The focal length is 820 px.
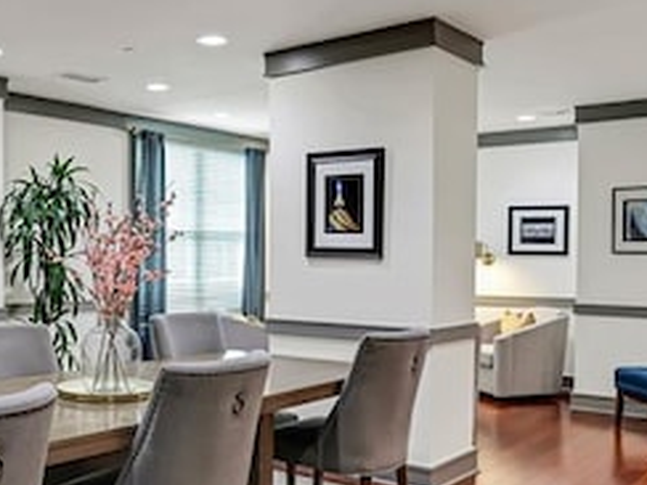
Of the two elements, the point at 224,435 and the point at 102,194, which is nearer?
the point at 224,435

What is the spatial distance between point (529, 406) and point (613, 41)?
342 cm

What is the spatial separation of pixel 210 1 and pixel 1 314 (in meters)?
2.88

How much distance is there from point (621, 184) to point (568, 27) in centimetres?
268

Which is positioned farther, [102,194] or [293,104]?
[102,194]

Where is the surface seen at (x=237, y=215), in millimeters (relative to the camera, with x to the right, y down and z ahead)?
(-929, -273, 8482)

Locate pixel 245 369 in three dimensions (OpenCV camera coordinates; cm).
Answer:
(-26, 41, 259)

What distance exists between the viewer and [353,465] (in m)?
3.45

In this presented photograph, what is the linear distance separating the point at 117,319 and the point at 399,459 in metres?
1.41

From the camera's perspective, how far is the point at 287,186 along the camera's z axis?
16.3ft

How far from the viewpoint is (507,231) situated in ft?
28.1

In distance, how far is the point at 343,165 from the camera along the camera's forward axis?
476 cm

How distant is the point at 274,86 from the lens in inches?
199

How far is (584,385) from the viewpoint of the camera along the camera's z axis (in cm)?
713

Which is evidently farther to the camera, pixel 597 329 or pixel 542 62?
pixel 597 329

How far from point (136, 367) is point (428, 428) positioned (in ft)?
6.11

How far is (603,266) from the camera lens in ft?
23.3

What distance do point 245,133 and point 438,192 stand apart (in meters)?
4.25

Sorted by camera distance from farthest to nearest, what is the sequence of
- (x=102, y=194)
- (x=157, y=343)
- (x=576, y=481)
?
(x=102, y=194) → (x=576, y=481) → (x=157, y=343)

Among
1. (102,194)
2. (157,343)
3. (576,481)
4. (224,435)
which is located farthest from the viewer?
(102,194)

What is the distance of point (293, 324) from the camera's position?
4975 millimetres

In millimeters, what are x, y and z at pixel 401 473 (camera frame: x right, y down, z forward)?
(336, 1054, 3804)

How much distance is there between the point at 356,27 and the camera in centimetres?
455
